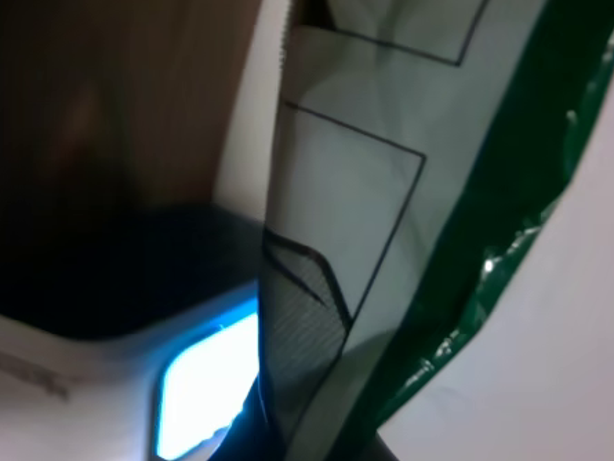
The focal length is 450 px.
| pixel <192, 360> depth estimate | 14.2 cm. |
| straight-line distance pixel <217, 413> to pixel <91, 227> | 9.0 cm. |
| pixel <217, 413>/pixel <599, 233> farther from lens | Pixel <599, 233>. |
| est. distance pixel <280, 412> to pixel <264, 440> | 0.8 cm. |
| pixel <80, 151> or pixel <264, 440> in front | Pixel <264, 440>. |
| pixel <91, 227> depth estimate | 17.9 cm. |
